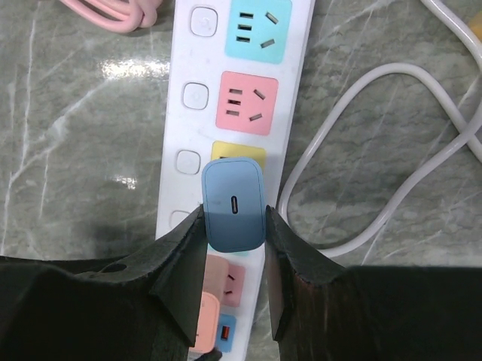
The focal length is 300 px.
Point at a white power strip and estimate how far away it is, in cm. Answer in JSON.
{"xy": [238, 54], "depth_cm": 17.1}
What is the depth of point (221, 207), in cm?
13.2
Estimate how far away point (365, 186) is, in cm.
21.3
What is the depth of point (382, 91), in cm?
19.6
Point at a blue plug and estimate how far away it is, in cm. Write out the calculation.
Location: (233, 187)
Endpoints: (230, 158), (238, 251)
Size in pixels = √((238 − 230)² + (251 − 158)²) = 93 px
Actual size ≈ 4.2 cm
Distance = focal length × actual size ÷ size in pixels = 300 × 4.2 ÷ 93 = 13.5 cm
